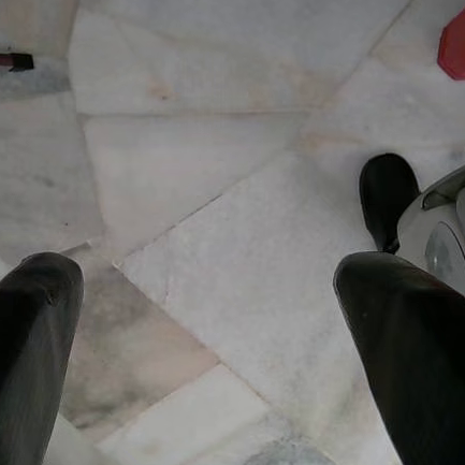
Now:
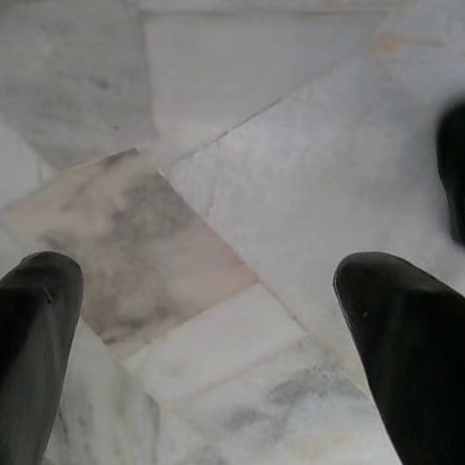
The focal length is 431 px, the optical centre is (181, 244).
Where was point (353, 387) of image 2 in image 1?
[321, 454]
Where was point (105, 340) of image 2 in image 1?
[78, 426]
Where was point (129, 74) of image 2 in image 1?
[73, 174]
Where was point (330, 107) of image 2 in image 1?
[268, 199]
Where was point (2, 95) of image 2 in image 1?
out of view
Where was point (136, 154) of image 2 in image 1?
[89, 248]
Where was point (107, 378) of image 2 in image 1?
[84, 462]
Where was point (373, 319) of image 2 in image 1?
on the gripper
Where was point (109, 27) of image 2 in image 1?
[48, 130]
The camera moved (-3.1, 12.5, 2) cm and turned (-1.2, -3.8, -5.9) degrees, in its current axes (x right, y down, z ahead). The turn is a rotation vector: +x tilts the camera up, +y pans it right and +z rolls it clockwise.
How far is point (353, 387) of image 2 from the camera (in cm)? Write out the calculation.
Same point in image 1: (321, 454)
Lens distortion: small
Corrected for the turn = (321, 454) rotated by (1.2, 3.8, 5.9) degrees = (329, 462)
Parallax in y = 462 − 387 = 75 px
Pixels from centre = 462 − 244 = 218 px
Depth = (focal length × move down − pixels from centre × move ahead) / parallax = (431 × 12.5 − 218 × 2) / 75 = (5387.5 − 436) / 75 = 4951.5 / 75 = 66.0 cm
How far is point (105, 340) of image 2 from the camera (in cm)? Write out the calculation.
Same point in image 1: (78, 426)
Lens distortion: small
Corrected for the turn = (78, 426) rotated by (1.2, 3.8, 5.9) degrees = (91, 403)
Parallax in y = 403 − 340 = 63 px
Pixels from centre = 403 − 244 = 159 px
Depth = (focal length × move down − pixels from centre × move ahead) / parallax = (431 × 12.5 − 159 × 2) / 63 = (5387.5 − 318) / 63 = 5069.5 / 63 = 80.5 cm
